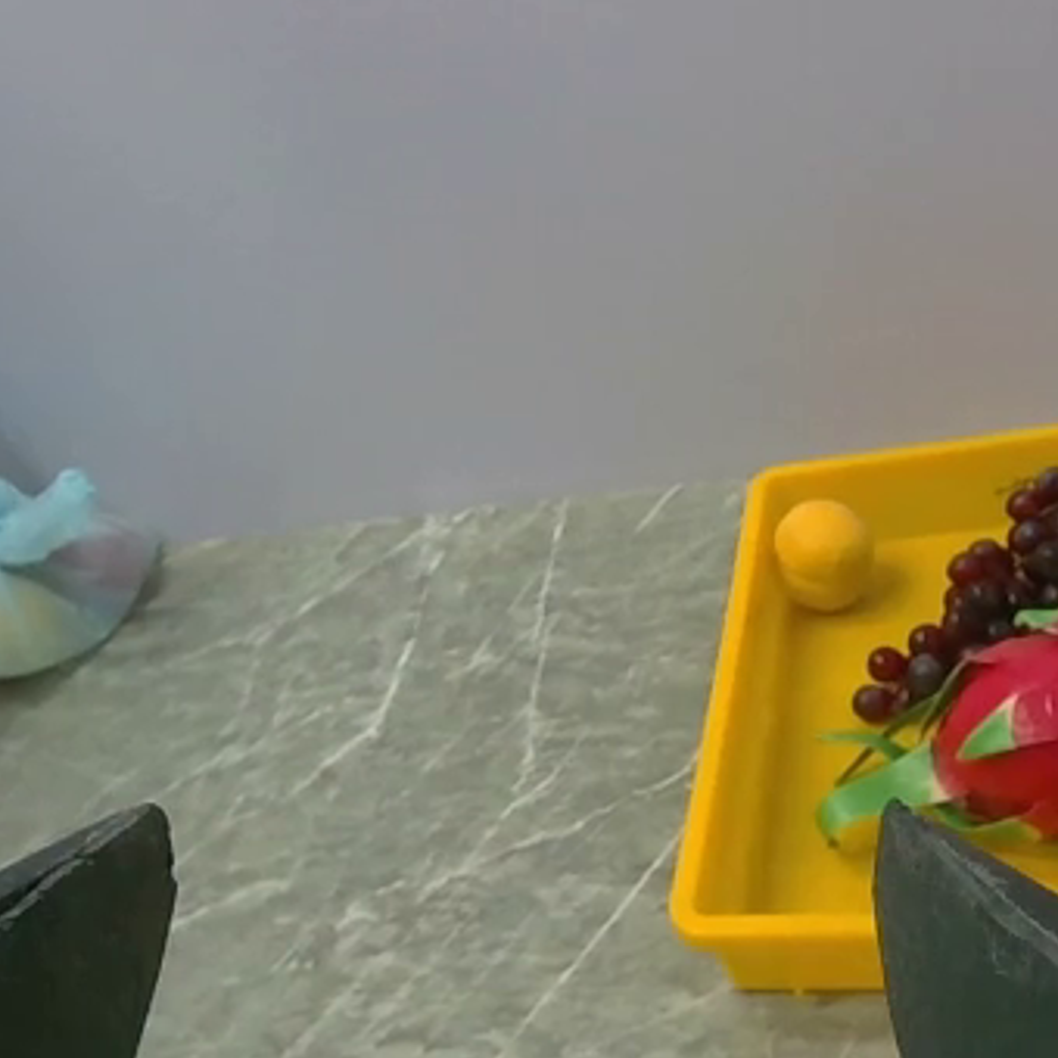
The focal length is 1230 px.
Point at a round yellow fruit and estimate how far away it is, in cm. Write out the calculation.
Location: (823, 543)
Edge pixels: (813, 503), (839, 609)
Size in pixels = sqrt((839 - 813)^2 + (609 - 503)^2) = 109 px
True size: about 6.5 cm
Distance from the camera = focal length * true size / size in pixels = 1230 * 6.5 / 109 = 73.3 cm
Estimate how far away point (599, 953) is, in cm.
61.0
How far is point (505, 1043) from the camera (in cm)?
58.5
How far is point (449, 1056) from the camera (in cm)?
59.0
